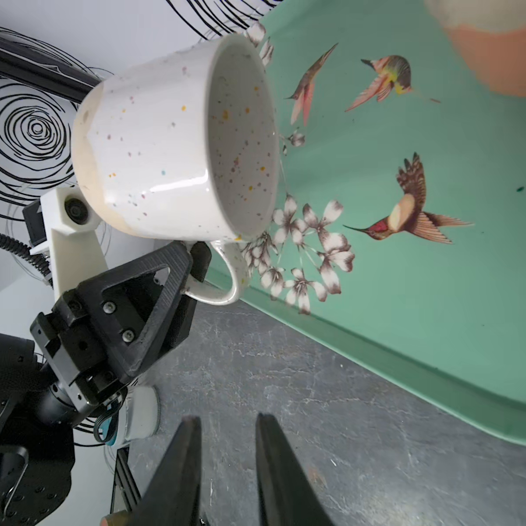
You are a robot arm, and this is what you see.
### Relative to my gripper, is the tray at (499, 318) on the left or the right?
right

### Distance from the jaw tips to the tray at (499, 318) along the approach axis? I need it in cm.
6.7

